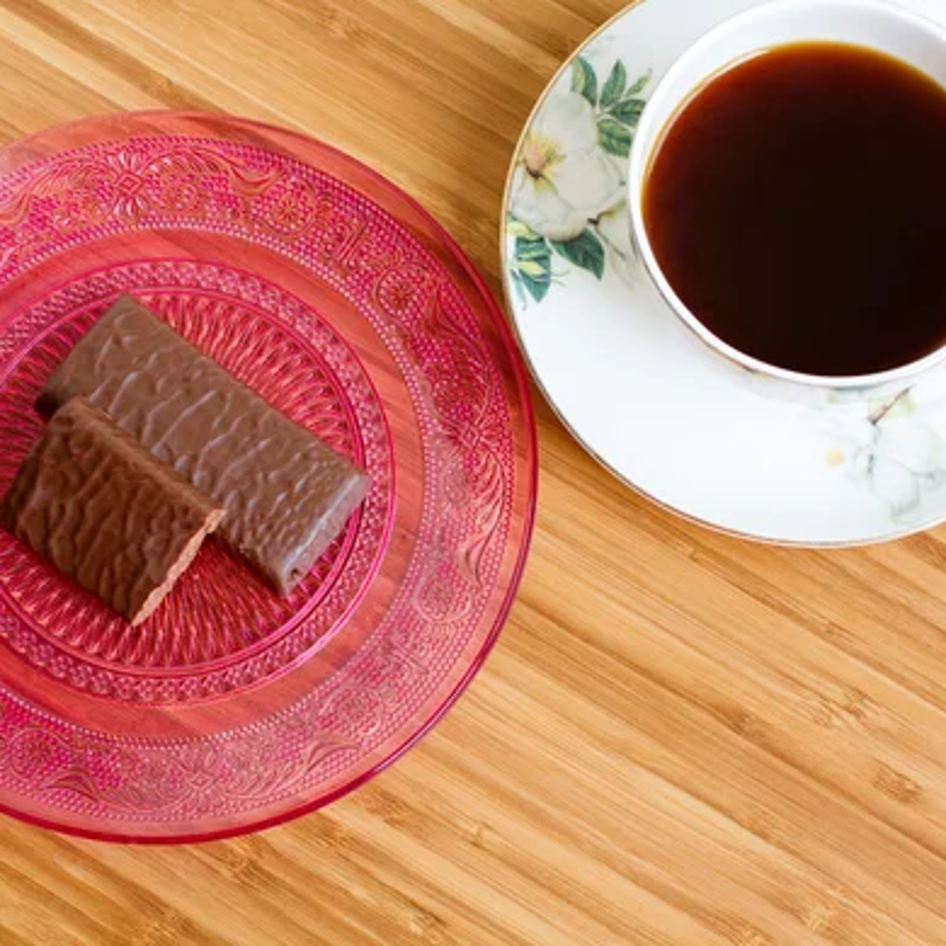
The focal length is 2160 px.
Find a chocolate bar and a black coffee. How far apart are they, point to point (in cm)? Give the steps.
Chocolate bar: at (214, 440), depth ≈ 51.9 cm
Black coffee: at (825, 209), depth ≈ 49.9 cm
Difference across the image ≈ 15.4 cm
Depth difference = 51.9 - 49.9 = 2.0 cm
Distance = √(difference across the image² + depth difference²) = √(15.4² + 2.0²) = 15.5 cm
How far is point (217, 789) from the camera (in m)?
0.519
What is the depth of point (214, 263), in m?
0.536
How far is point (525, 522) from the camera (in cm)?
52.6
